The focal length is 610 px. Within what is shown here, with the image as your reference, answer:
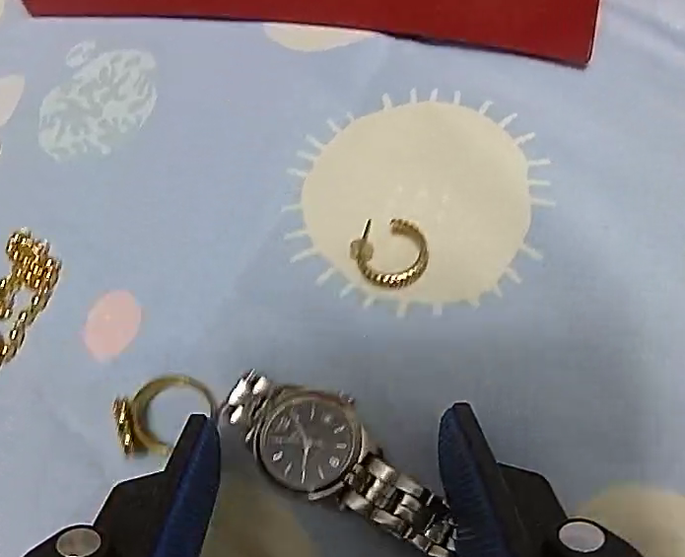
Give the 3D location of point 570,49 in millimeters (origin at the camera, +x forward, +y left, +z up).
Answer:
(159, -67, 66)

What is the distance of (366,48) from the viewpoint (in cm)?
18.2

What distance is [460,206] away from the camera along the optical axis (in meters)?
0.15

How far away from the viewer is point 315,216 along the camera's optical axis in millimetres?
156

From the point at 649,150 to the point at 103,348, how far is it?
0.507 ft

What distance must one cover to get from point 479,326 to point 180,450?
0.07 meters

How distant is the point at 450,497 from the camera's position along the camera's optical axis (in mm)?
106

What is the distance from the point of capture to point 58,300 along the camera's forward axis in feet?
0.52

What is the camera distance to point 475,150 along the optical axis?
157 mm

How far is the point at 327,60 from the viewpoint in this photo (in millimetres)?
183

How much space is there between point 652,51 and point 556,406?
11.8 centimetres

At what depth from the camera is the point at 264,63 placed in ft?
0.61

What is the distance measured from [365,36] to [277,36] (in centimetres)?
3.1

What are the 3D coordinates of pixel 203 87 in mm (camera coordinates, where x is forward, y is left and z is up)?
(187, 45, 62)

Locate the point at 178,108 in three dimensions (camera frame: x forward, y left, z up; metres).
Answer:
(0.185, 0.052, 0.054)

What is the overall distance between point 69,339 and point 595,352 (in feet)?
0.43

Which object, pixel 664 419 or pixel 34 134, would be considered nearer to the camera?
pixel 664 419

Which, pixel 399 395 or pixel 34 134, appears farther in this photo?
pixel 34 134

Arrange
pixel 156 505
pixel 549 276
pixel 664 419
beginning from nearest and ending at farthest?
pixel 156 505
pixel 664 419
pixel 549 276

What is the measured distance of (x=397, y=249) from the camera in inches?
5.80

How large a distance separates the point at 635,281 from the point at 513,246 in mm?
31

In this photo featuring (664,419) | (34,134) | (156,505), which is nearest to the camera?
(156,505)

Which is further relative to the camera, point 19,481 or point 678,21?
point 678,21
